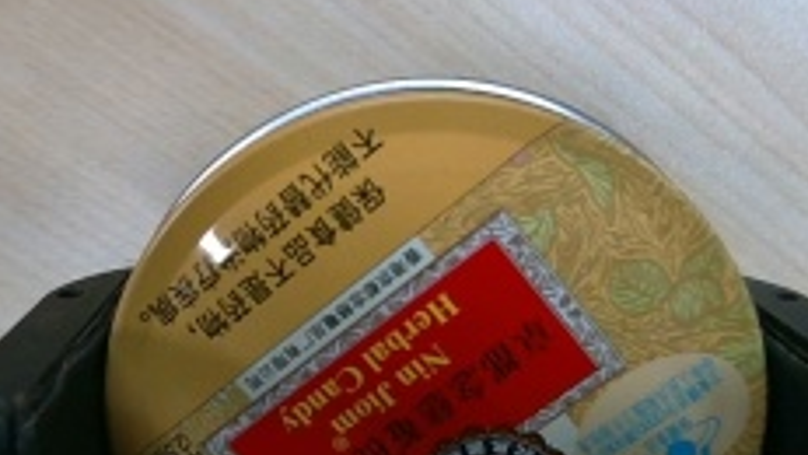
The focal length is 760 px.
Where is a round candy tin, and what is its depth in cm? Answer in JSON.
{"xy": [435, 344], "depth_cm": 6.7}
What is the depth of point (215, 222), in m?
0.067
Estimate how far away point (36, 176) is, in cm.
13.3
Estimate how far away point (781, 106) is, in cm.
12.9
